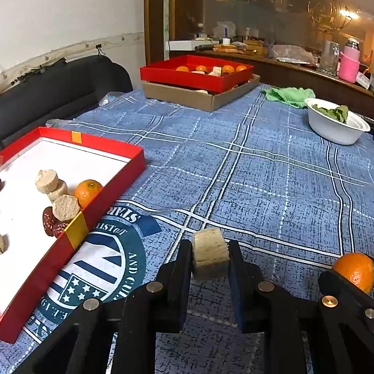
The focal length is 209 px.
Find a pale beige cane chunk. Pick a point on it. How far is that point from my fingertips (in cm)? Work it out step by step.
Where the fingertips would meet: pixel (204, 248), depth: about 13.1 cm
Pale beige cane chunk: pixel (210, 253), depth: about 10.3 cm
Ahead = object depth - fingertip depth = 10.3 - 13.1 = -2.8 cm
Right of the fingertips: about 0.3 cm
Down from the fingertips: about -0.5 cm
Straight-line distance = sqrt(ahead^2 + right^2 + down^2) = sqrt((-2.8)^2 + 0.3^2 + (-0.5)^2) = 2.9 cm
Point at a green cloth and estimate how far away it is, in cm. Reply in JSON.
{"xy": [288, 94], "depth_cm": 48.5}
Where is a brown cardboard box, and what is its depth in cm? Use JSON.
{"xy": [199, 94], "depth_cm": 39.2}
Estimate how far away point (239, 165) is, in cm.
27.1
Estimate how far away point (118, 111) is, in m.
0.403
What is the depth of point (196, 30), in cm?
101.5
